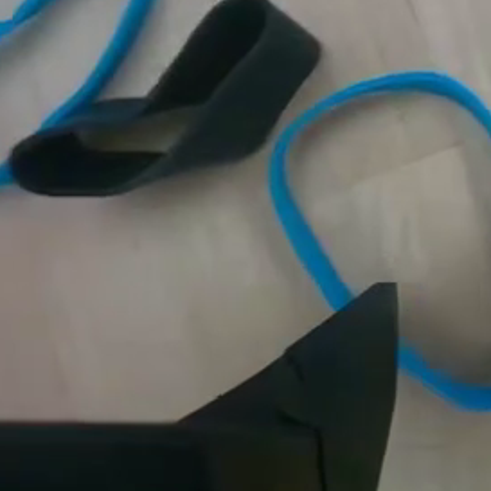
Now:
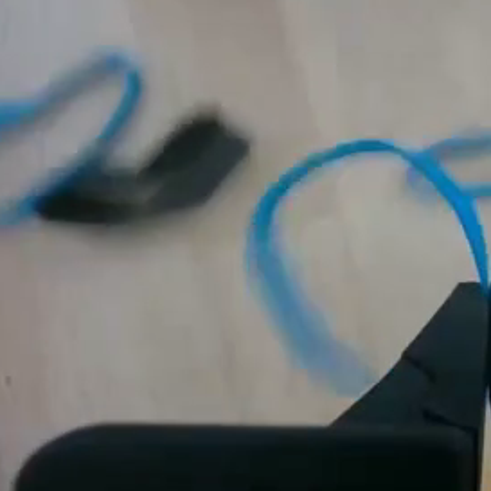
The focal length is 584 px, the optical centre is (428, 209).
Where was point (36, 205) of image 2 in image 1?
[11, 161]
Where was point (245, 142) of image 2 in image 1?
[313, 52]
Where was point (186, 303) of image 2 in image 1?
[242, 294]
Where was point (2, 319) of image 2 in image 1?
[2, 325]
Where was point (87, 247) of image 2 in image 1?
[102, 218]
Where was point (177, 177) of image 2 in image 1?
[204, 101]
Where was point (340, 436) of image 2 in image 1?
on the gripper
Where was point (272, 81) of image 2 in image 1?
out of view
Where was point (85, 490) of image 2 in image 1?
on the gripper
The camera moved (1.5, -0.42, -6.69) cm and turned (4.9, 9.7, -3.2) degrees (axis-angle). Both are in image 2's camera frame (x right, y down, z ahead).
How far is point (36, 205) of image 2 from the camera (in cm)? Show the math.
Same point in image 1: (11, 161)
Lens distortion: too large to triangulate
Depth ~ 15.8 cm
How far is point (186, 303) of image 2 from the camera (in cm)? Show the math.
Same point in image 1: (242, 294)
Lens distortion: small
Corrected for the turn = (242, 294) rotated by (-4.9, -9.7, 3.2) degrees = (115, 340)
Parallax in x = 115 - 186 = -71 px
Pixels from centre = 115 - 428 = -313 px
Depth = (focal length * move right - pixels from centre * move ahead) / parallax = (584 * 1.5 - (-313) * (-6.69)) / (-71) = (876 - 2093.97) / (-71) = -1217.97 / (-71) = 17.2 cm
